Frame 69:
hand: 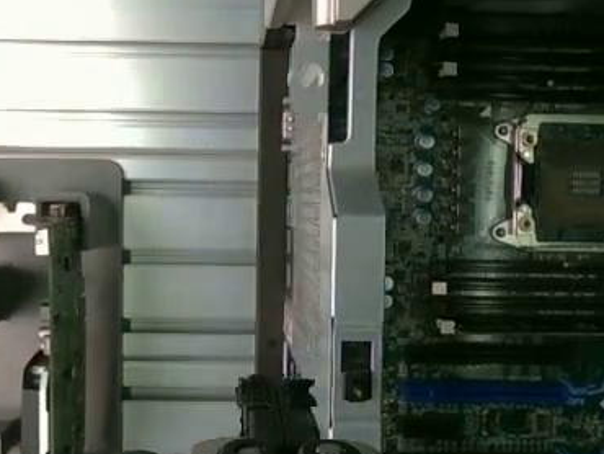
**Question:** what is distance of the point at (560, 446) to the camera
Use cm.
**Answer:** 37cm

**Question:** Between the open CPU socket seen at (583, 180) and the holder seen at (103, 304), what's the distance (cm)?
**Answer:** 28cm

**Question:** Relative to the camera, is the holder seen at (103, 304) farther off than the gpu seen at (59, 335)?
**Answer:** yes

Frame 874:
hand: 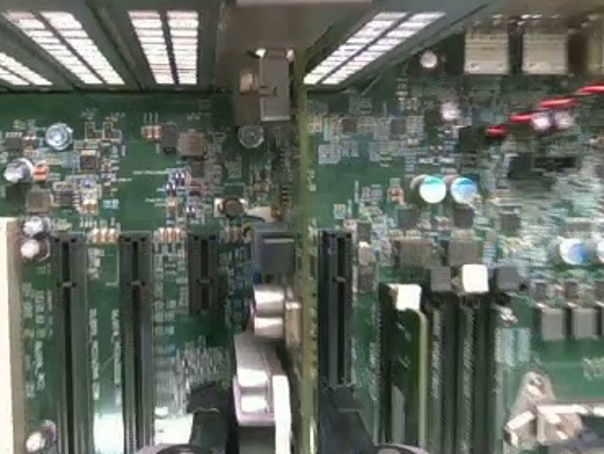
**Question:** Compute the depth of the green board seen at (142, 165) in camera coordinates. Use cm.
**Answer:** 19cm

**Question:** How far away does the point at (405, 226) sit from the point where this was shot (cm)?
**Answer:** 21cm

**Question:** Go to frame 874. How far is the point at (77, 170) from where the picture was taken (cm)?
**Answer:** 19cm

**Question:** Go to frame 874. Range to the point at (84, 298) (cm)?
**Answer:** 19cm

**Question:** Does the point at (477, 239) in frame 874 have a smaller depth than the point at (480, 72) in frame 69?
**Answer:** yes

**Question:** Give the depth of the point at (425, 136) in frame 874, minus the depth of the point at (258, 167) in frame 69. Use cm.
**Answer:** -16cm

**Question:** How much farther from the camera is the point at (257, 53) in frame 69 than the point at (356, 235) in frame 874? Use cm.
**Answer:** 16cm

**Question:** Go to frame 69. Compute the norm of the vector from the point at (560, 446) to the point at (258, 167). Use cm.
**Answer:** 23cm

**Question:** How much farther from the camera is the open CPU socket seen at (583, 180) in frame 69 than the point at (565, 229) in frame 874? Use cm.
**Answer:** 15cm

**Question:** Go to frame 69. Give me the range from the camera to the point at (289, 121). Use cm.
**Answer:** 33cm

